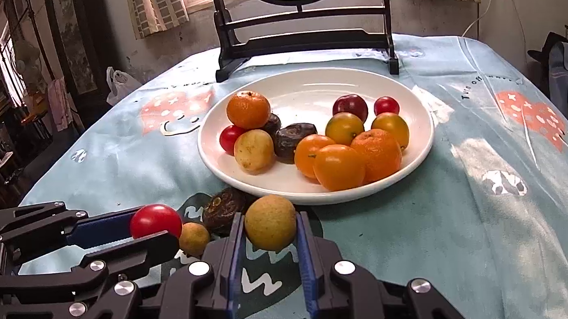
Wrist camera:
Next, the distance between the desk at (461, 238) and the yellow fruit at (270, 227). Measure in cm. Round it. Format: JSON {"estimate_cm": 15}
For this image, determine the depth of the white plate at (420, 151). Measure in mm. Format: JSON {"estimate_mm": 189}
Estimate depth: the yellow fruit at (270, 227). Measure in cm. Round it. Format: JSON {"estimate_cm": 11}
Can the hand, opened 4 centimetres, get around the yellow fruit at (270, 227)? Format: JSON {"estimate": true}
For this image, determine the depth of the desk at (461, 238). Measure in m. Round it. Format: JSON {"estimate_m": 0.14}
